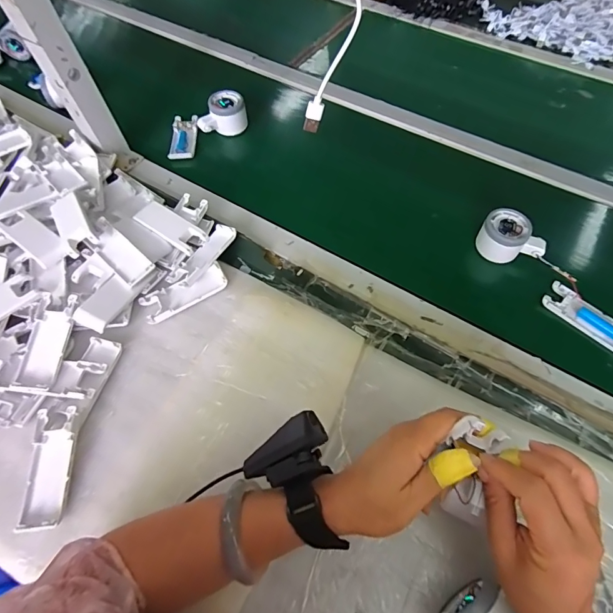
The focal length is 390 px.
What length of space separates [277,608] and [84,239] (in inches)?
17.33

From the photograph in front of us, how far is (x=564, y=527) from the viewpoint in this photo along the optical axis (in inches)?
10.02

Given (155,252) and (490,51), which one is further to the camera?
(490,51)

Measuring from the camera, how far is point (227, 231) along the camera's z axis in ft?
1.77

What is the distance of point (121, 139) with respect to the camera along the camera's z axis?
24.25 inches

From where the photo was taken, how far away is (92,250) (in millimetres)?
504

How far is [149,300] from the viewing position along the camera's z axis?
505 millimetres

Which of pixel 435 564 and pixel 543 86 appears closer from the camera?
pixel 435 564

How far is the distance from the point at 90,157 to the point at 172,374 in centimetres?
35.7

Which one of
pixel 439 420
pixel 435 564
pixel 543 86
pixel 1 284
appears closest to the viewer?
pixel 439 420

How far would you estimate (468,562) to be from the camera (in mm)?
365

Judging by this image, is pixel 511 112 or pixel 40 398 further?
pixel 511 112

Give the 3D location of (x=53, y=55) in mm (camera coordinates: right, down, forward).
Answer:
(-316, -316, 483)

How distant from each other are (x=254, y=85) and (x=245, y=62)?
3.62 inches

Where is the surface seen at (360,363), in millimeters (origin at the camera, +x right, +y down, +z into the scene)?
(64, 63, 459)

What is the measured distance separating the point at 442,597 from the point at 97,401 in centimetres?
38.8

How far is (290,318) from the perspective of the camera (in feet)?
1.58

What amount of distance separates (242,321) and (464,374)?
0.879ft

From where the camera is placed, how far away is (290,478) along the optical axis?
0.33 metres

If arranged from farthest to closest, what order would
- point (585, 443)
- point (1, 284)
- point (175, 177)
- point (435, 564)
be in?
point (175, 177), point (1, 284), point (585, 443), point (435, 564)

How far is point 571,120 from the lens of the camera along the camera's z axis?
2.210 feet

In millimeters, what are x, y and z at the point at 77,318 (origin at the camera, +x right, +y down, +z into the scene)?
(-264, 10, 479)

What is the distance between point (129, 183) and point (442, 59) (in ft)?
2.14
